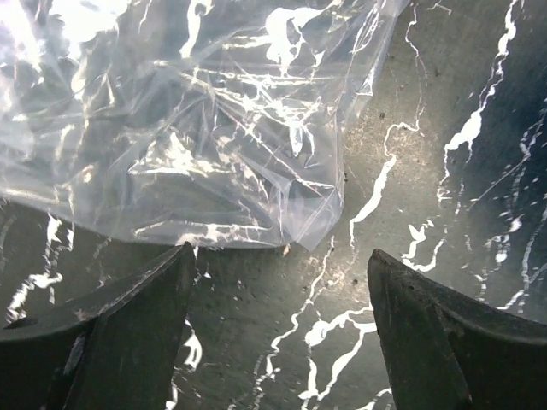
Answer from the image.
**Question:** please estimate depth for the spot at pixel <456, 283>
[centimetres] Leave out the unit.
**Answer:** 23.8

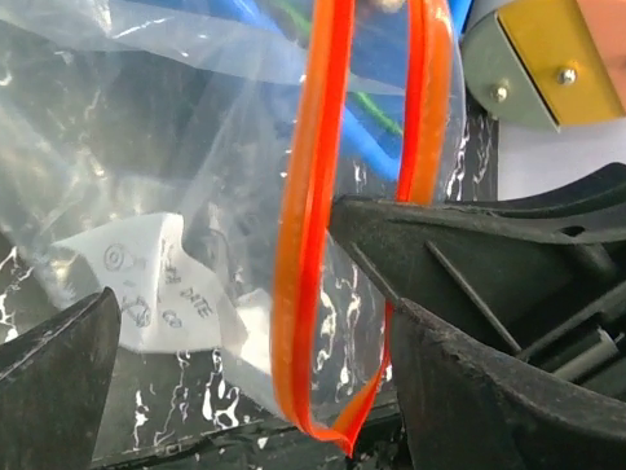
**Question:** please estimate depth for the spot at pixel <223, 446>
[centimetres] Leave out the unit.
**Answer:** 47.3

